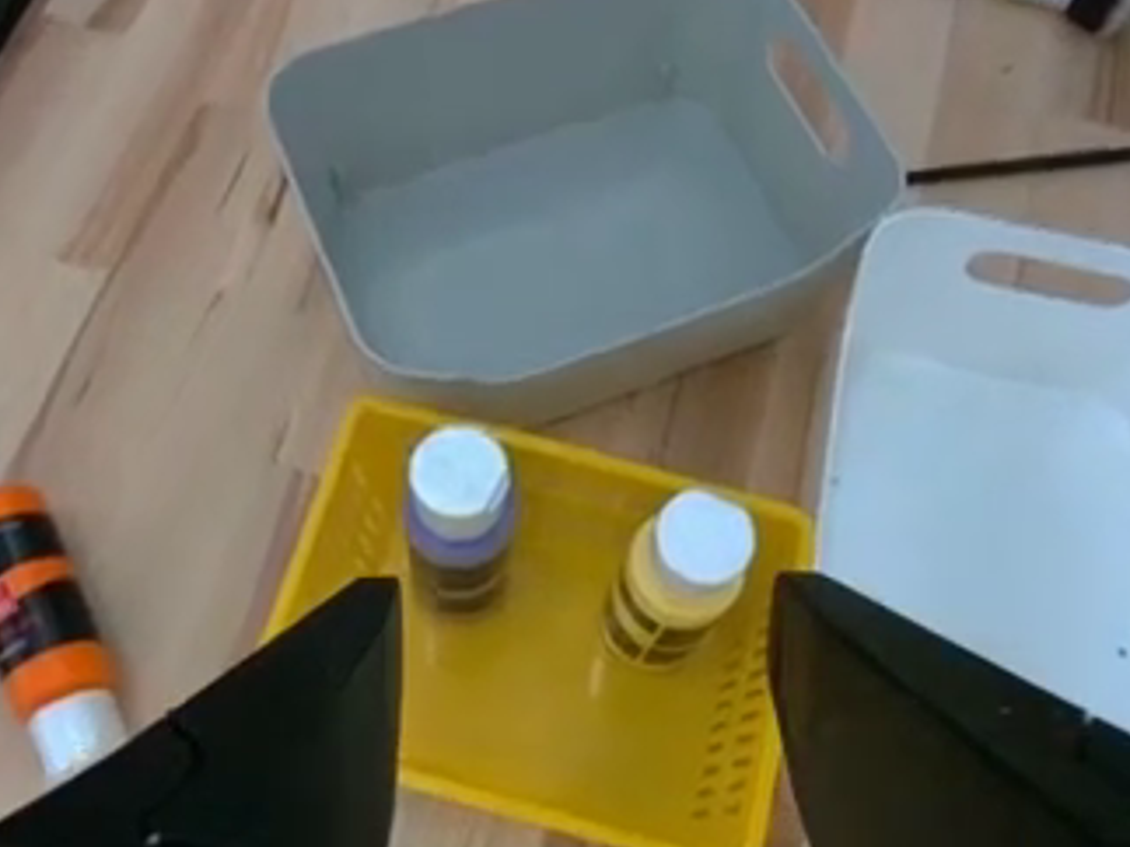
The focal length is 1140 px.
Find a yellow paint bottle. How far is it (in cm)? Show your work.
Position in the image: (683, 575)
Endpoints: (628, 560), (731, 603)
Size in the image = √((731 - 628)² + (603 - 560)²) = 112 px
Real size ≈ 3.1 cm
Distance = focal length × real size / size in the image = 1140 × 3.1 / 112 = 31.6 cm
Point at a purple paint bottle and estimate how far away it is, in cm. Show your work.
Position in the image: (460, 512)
Endpoints: (407, 519), (516, 519)
Size in the image = 516 - 407 = 109 px
Real size ≈ 3.1 cm
Distance = focal length × real size / size in the image = 1140 × 3.1 / 109 = 32.4 cm
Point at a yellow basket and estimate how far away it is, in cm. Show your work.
Position in the image: (620, 754)
Endpoints: (494, 809), (592, 454)
Size in the image = √((592 - 494)² + (809 - 454)²) = 368 px
Real size ≈ 11.9 cm
Distance = focal length × real size / size in the image = 1140 × 11.9 / 368 = 36.9 cm
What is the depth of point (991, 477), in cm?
42.1
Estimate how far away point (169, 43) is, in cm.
50.5
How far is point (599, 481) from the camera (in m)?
0.368
